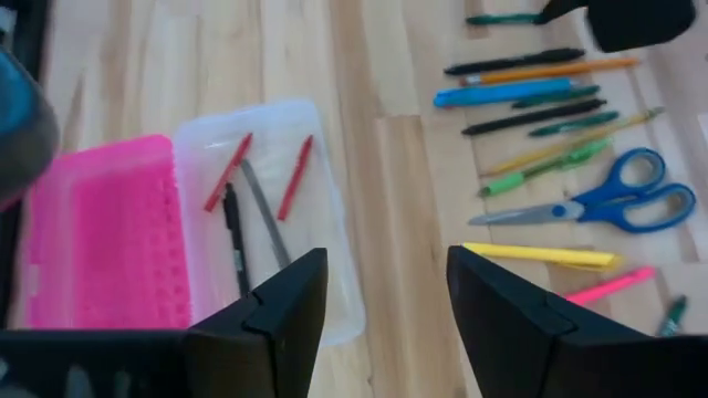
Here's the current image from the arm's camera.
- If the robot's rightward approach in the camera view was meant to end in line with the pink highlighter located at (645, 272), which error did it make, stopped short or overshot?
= stopped short
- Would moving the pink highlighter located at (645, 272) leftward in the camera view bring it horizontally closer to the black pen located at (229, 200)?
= yes
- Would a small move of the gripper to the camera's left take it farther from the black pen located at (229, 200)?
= no
